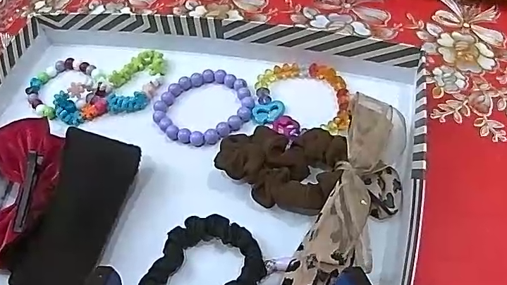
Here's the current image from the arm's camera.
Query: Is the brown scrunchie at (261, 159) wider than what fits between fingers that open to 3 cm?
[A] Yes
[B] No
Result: [A] Yes
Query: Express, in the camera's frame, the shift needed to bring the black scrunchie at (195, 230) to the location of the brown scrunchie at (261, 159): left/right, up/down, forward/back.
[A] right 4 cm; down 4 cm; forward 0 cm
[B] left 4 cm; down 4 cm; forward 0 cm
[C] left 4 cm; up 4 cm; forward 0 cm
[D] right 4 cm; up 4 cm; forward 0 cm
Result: [D] right 4 cm; up 4 cm; forward 0 cm
